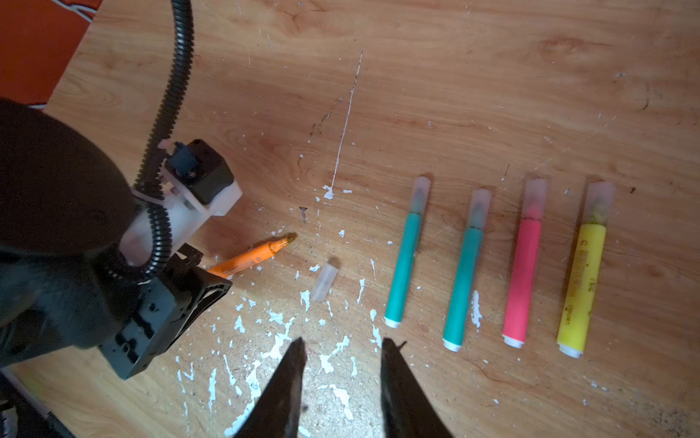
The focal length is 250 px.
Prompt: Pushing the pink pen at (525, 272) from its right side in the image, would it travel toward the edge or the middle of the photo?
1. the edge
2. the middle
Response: 2.

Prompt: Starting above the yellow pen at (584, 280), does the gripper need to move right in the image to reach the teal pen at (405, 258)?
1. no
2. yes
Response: 1.

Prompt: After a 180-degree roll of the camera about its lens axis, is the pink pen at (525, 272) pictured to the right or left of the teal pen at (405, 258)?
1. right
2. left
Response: 2.

